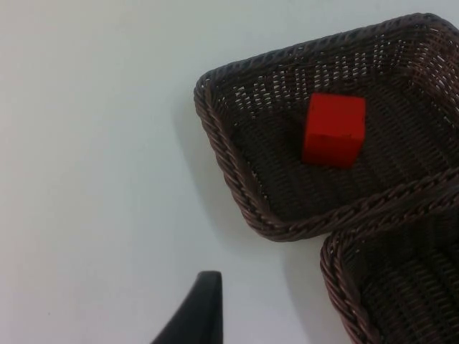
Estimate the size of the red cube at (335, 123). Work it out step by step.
Physical span ≈ 6.8 cm
Endpoints: (330, 165), (339, 95)
Span in the image = √((339 - 330)² + (165 - 95)²) = 71 px
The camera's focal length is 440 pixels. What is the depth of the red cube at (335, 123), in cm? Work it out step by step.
Distance from the camera = focal length · physical span / span in the image = 440 · 6.8 / 71 = 42.1 cm
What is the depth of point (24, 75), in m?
0.511
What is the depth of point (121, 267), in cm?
40.0
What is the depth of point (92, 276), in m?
0.395
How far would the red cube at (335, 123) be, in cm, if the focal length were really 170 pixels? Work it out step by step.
Distance from the camera = focal length · physical span / span in the image = 170 · 6.8 / 71 = 16.3 cm
